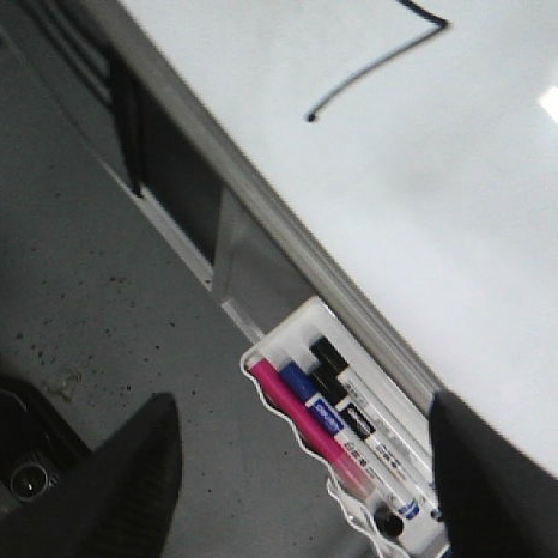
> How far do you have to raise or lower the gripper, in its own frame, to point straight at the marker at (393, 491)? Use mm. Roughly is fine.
Move the gripper 223 mm down.
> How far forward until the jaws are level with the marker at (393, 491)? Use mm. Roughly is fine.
242 mm or so.
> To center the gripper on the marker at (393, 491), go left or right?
Looks like right.
